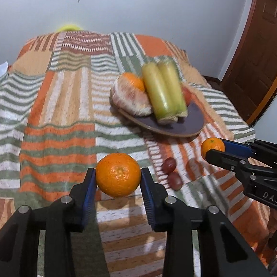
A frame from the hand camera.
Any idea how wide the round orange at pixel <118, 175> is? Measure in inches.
About 1.4 inches.
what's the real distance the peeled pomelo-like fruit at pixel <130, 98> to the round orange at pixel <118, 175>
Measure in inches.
About 5.9 inches.
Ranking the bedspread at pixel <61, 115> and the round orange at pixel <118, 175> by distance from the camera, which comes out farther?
The bedspread.
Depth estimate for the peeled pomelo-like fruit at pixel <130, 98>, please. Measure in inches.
About 8.8 inches.
